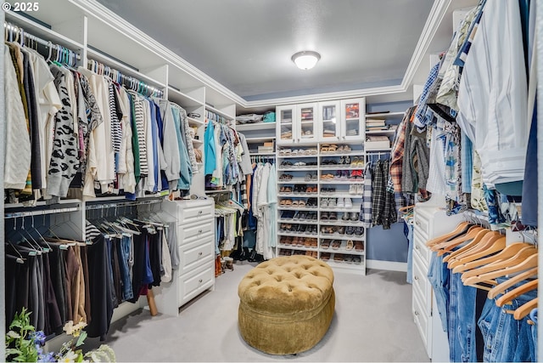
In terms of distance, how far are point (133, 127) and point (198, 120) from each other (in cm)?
99

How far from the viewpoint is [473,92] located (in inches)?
32.7

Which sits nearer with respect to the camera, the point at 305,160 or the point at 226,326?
the point at 226,326

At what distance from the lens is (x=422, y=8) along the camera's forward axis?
2271 mm

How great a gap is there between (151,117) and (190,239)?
1.14 metres

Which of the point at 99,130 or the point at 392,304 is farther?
the point at 392,304

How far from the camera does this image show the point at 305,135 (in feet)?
12.6

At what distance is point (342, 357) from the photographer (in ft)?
6.21

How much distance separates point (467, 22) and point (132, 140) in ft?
6.69

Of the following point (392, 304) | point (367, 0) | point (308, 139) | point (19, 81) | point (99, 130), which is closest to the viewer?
point (19, 81)

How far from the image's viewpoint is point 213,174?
309cm

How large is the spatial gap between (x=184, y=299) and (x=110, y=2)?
2.55 meters

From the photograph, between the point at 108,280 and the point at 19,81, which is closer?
the point at 19,81

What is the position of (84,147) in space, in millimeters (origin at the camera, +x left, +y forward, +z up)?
(1109, 1650, 201)

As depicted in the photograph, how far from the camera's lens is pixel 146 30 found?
2613mm

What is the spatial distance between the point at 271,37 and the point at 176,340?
2.75m

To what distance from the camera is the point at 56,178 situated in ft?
4.89

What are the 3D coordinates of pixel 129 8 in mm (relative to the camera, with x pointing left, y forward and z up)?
(1154, 2260, 1405)

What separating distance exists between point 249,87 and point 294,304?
320 cm

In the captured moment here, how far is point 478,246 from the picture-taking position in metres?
1.26

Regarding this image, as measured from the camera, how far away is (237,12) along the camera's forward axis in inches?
90.4

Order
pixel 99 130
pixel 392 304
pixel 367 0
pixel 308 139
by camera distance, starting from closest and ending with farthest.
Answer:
pixel 99 130
pixel 367 0
pixel 392 304
pixel 308 139

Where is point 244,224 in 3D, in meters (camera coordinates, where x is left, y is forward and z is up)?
(0.39, 4.04, -0.63)
